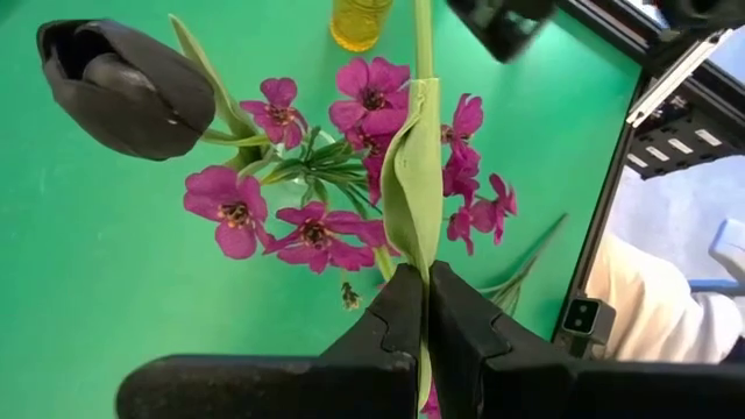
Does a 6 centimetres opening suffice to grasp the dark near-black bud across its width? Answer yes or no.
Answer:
yes
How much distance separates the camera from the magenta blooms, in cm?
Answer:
The camera is 13.2 centimetres from the magenta blooms.
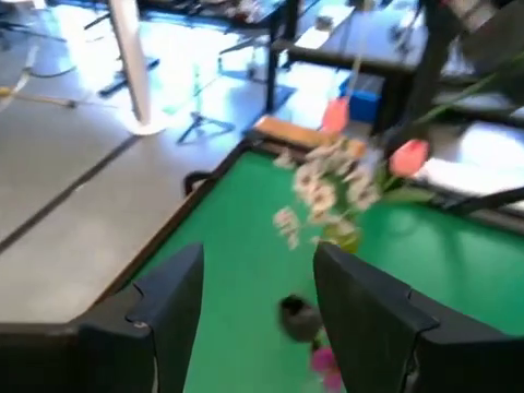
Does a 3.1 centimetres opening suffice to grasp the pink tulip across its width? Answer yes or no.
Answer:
no
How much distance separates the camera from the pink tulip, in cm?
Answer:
The camera is 65.5 centimetres from the pink tulip.
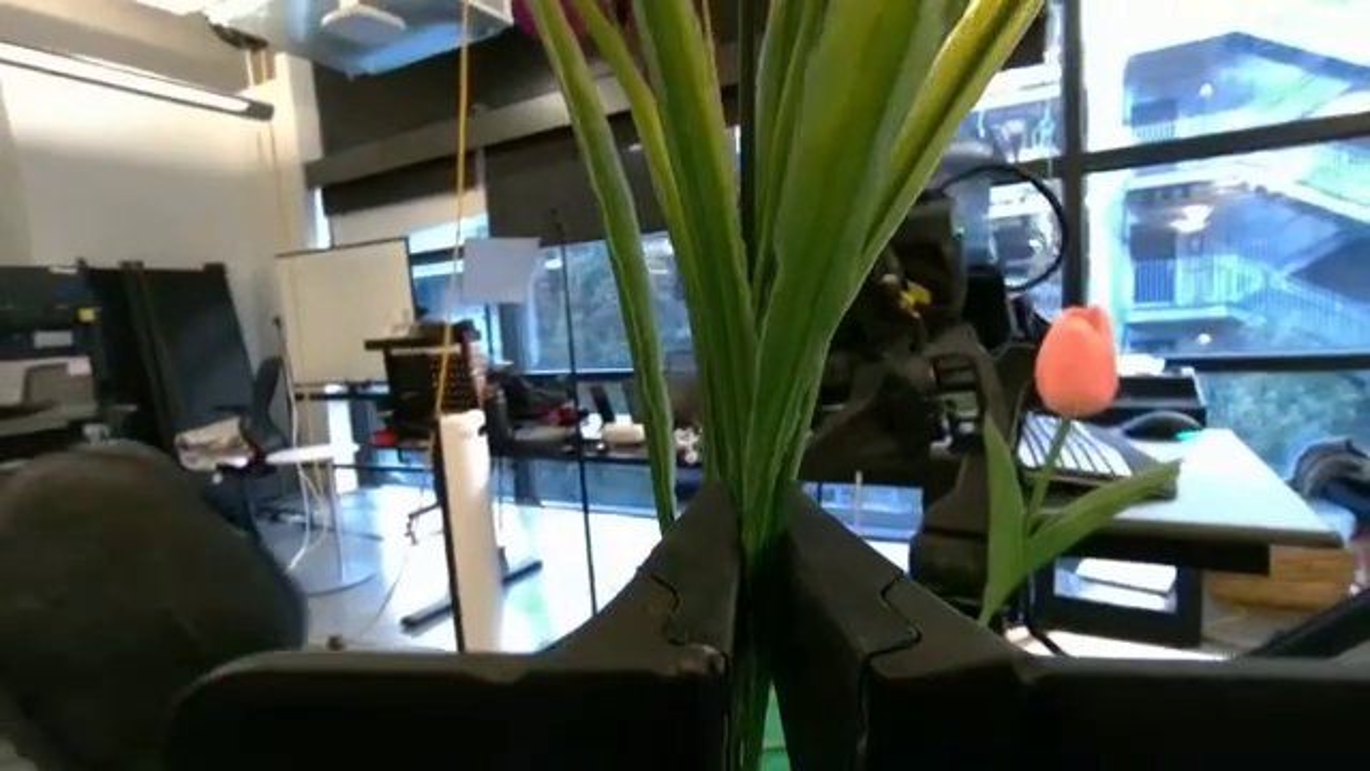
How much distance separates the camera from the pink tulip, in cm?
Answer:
The camera is 30.2 centimetres from the pink tulip.
